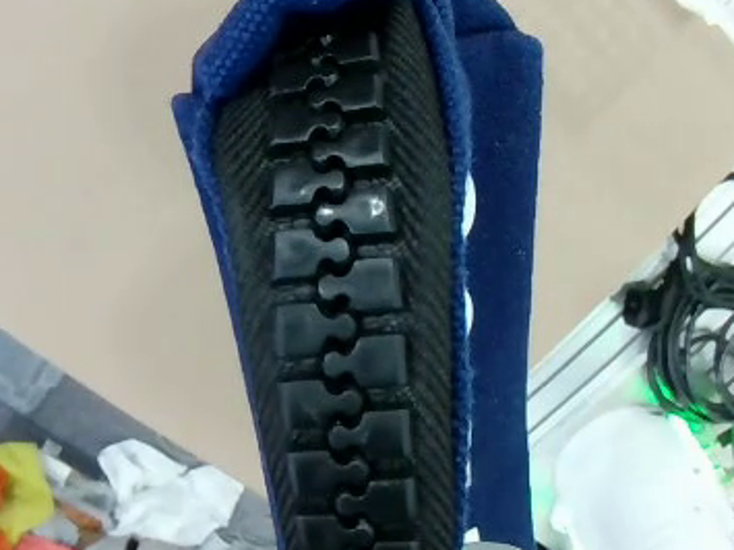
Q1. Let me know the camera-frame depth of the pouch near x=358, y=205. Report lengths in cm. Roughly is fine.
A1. 8 cm

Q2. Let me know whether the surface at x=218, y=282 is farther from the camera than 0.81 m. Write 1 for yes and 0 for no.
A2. 0

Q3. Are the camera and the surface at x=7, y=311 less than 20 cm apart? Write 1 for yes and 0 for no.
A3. 0

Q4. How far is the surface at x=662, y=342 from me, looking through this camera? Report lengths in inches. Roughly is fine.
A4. 24 in

